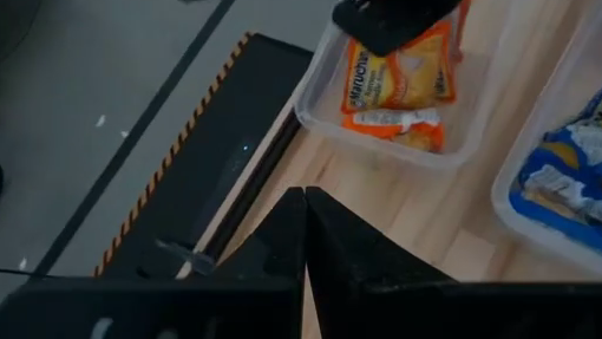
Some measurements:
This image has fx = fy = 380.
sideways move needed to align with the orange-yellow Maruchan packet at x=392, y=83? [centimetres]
Right by 12.1cm.

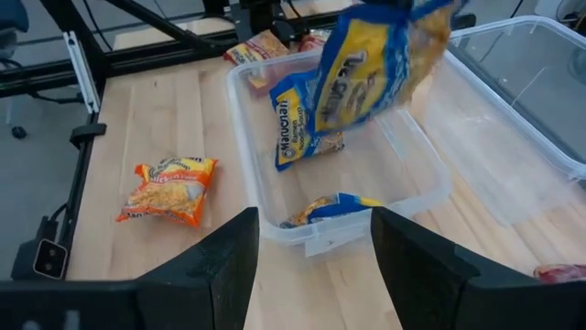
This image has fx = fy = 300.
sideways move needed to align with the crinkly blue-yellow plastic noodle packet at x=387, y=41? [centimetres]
Right by 5.3cm.

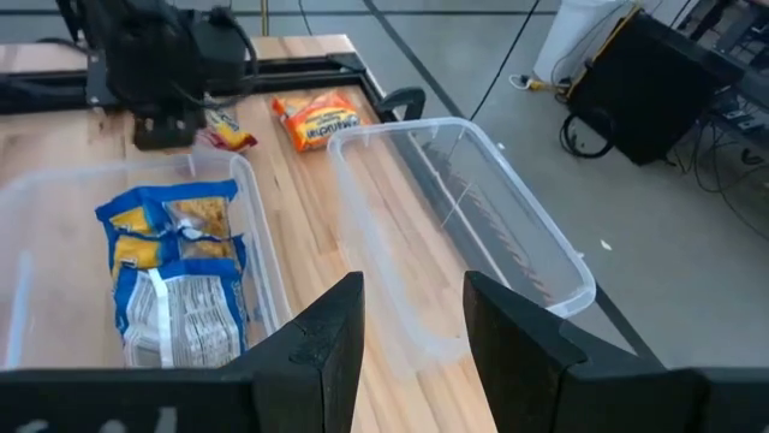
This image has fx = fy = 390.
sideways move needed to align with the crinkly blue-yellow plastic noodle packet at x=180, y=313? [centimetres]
Left by 17.5cm.

